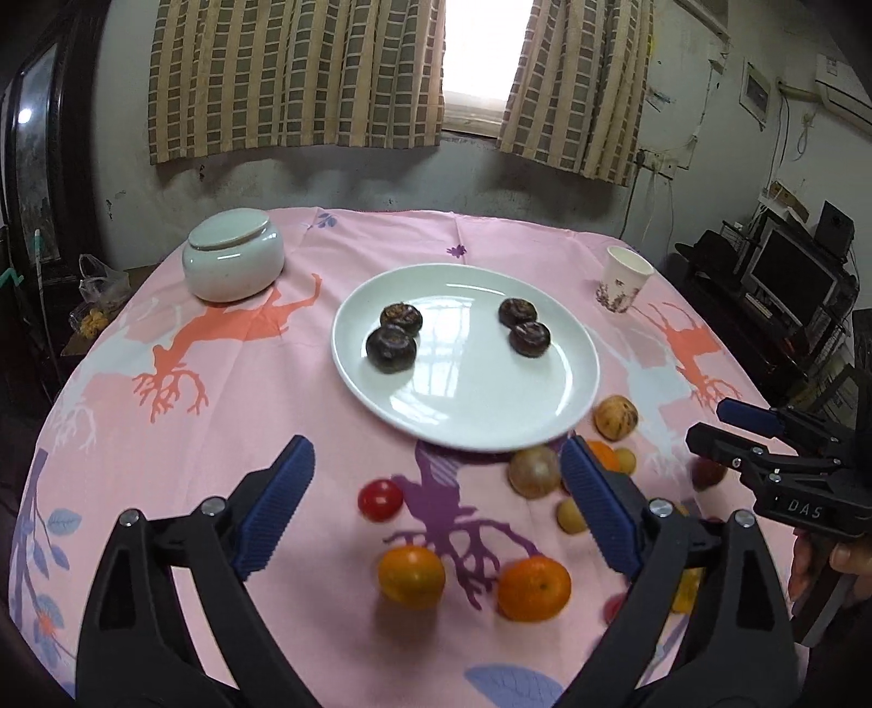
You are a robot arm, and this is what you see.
[request] In cm, what is the displacement from the camera's optical center to the paper cup? Use the axes x forward, y right, z down.
[reply] (36.9, 24.5, -9.4)
